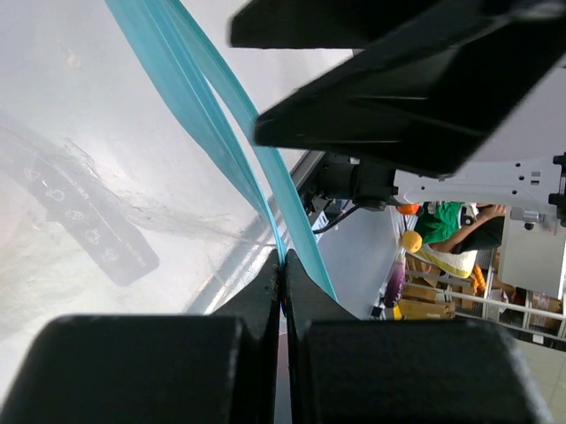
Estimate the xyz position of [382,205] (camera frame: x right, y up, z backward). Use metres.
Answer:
(0.148, 0.014, -0.529)

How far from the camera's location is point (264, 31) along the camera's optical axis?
0.167 metres

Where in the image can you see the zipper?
[199, 97]

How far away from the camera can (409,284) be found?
4.272m

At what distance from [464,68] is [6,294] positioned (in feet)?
1.052

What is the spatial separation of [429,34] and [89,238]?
0.296 meters

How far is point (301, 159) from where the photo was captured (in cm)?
56.2

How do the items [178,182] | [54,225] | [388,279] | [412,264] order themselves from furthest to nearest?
[412,264] → [388,279] → [178,182] → [54,225]

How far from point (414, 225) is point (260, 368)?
121.7cm

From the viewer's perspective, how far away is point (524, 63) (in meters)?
0.114

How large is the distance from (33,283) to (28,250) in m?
0.027

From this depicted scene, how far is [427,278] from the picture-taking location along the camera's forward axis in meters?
4.146

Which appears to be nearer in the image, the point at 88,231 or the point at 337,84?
the point at 337,84

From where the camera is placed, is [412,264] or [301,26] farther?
[412,264]

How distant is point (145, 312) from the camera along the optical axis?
349 mm

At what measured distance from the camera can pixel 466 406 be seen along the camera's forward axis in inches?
1.14

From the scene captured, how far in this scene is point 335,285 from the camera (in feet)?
2.330

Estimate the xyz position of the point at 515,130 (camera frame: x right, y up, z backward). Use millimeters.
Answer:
(278, 102, -415)
